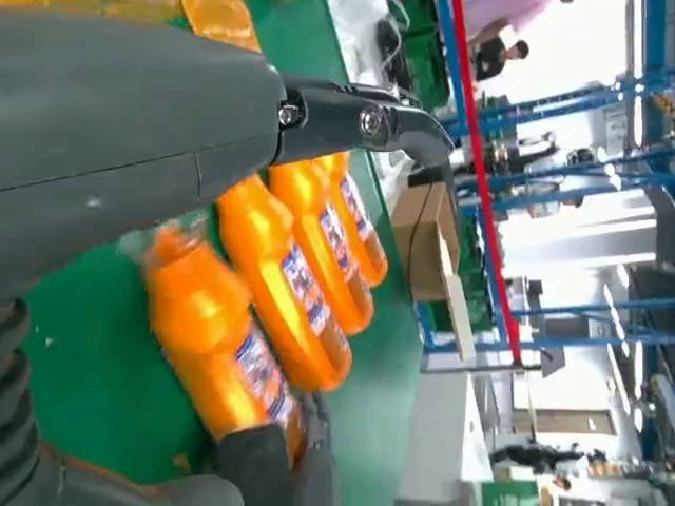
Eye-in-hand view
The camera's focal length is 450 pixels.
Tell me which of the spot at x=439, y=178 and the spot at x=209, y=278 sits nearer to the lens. the spot at x=209, y=278
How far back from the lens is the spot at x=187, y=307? 32.4 cm
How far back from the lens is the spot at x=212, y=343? 33.2 cm
